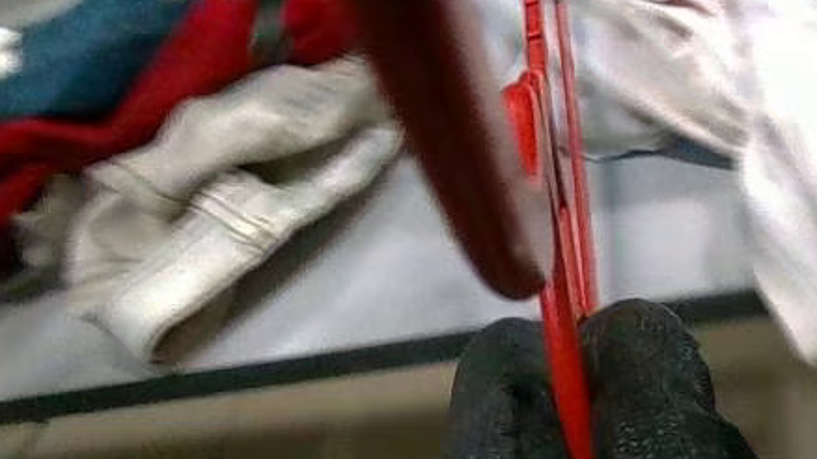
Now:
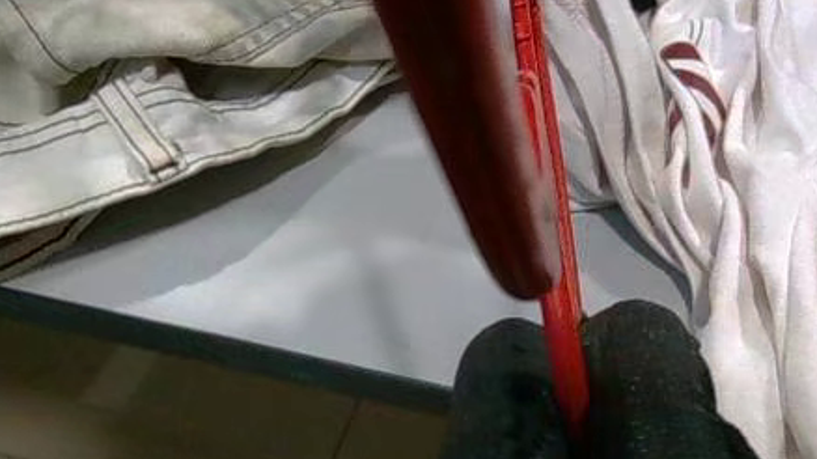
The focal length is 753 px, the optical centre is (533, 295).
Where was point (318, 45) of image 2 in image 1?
[351, 115]
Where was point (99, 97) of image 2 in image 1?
[202, 210]
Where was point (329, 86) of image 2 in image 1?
[371, 142]
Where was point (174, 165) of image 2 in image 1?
[272, 236]
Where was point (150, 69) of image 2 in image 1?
[231, 178]
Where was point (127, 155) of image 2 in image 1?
[235, 242]
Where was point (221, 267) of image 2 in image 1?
[332, 302]
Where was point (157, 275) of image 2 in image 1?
[287, 325]
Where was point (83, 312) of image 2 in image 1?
[241, 368]
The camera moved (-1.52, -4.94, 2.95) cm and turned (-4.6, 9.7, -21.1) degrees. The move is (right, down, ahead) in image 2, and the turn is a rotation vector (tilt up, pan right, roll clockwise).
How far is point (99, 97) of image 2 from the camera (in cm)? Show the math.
Match in image 1: (202, 210)
Lens distortion: small
Corrected for the turn = (202, 210) rotated by (4.6, -9.7, 21.1) degrees = (103, -13)
Shift in y = -13 - 97 = -110 px
Pixels from centre = -13 - 295 = -308 px
Depth = (focal length * move down - pixels from centre * move ahead) / shift = (753 * (-4.94) - (-308) * 2.95) / (-110) = (-3719.82 - (-908.6)) / (-110) = -2811.22 / (-110) = 25.6 cm
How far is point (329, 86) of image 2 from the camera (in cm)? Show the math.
Match in image 1: (371, 142)
Lens distortion: small
Corrected for the turn = (371, 142) rotated by (4.6, -9.7, 21.1) degrees = (313, -6)
Shift in y = -6 - 86 = -92 px
Pixels from centre = -6 - 295 = -301 px
Depth = (focal length * move down - pixels from centre * move ahead) / shift = (753 * (-4.94) - (-301) * 2.95) / (-92) = (-3719.82 - (-887.95)) / (-92) = -2831.87 / (-92) = 30.8 cm
